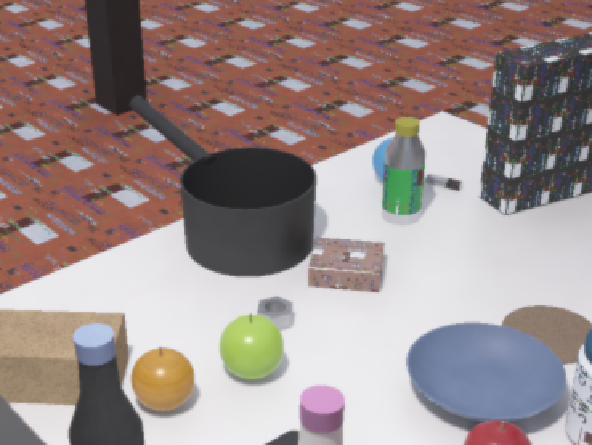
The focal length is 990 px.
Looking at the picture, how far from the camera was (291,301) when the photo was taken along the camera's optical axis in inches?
45.88

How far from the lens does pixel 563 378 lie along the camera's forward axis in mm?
1002

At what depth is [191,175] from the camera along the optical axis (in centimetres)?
126.9

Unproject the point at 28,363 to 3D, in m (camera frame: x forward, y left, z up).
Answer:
(0.971, 0.270, -0.142)

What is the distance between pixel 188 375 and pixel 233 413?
0.205 ft

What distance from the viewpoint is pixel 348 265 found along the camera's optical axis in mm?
1182

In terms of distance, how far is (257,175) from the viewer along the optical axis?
132.2cm

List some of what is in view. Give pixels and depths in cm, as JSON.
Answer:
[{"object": "box", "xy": [555, 119], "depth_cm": 130.1}]

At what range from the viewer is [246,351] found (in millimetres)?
1002

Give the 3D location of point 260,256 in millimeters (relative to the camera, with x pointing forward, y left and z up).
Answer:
(1195, 43, -41)

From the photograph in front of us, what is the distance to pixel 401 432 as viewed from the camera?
971 millimetres

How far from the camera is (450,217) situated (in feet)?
4.388
